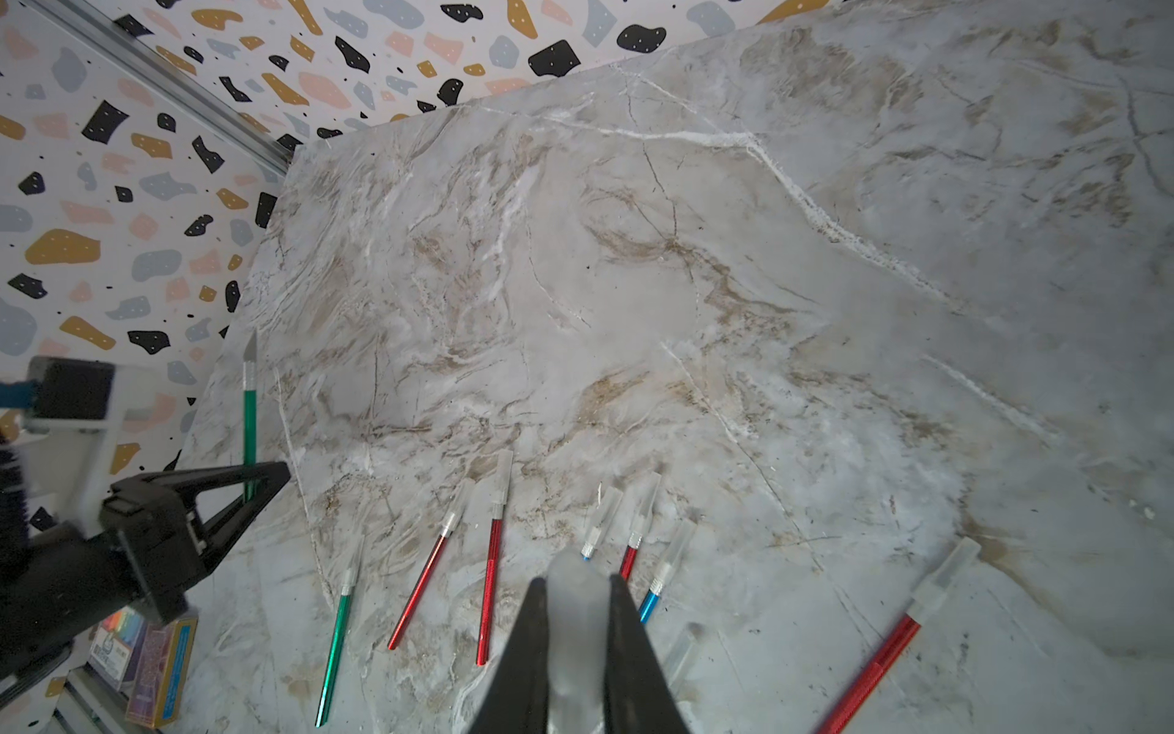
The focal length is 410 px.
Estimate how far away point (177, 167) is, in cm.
59.3
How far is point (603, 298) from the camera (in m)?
0.349
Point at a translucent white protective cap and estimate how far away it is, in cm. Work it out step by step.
Location: (931, 592)
Endpoints: (910, 617), (975, 541)
Apparent span = √((975 - 910)² + (617 - 541)²) = 100 px
Physical span ≈ 4.8 cm
Depth = focal length · physical span / apparent span = 410 · 4.8 / 100 = 19.7 cm
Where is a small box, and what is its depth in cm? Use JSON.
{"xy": [153, 709], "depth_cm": 41.8}
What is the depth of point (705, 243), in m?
0.324
